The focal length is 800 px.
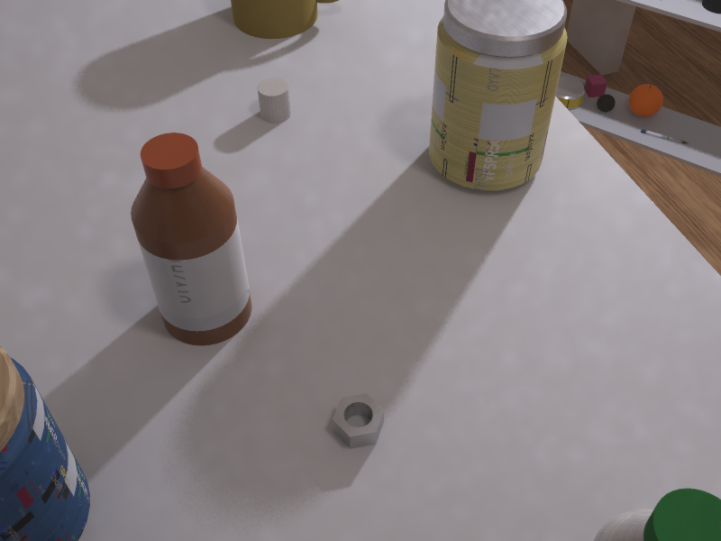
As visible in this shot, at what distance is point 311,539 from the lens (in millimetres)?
414

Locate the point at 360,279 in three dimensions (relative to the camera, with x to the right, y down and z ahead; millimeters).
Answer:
(0, 6, 533)

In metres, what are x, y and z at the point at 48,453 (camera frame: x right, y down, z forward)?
(-0.142, 0.084, 0.365)

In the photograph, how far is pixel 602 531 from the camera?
12.23 inches

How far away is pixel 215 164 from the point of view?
0.61m

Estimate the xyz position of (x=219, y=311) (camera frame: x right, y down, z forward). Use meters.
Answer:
(-0.084, 0.024, 0.478)

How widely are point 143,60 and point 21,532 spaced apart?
1.506 feet

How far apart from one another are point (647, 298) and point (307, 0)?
0.40m

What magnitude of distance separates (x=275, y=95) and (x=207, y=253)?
0.23 metres

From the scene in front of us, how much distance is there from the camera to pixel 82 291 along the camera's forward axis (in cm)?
52.8

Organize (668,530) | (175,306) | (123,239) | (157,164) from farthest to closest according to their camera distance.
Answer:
(123,239)
(175,306)
(157,164)
(668,530)

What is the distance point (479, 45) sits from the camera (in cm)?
50.1

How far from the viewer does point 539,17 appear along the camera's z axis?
507mm

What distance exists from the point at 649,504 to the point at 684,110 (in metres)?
1.59

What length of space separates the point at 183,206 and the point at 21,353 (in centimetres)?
16.0

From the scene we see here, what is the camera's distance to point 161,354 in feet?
1.62

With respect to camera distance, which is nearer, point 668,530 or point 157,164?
point 668,530

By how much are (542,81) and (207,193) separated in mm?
233

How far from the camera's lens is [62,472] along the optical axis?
0.38 meters

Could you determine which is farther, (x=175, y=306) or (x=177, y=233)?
(x=175, y=306)

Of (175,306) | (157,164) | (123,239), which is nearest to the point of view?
(157,164)

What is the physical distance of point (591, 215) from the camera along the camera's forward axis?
0.57 m

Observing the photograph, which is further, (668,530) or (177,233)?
(177,233)
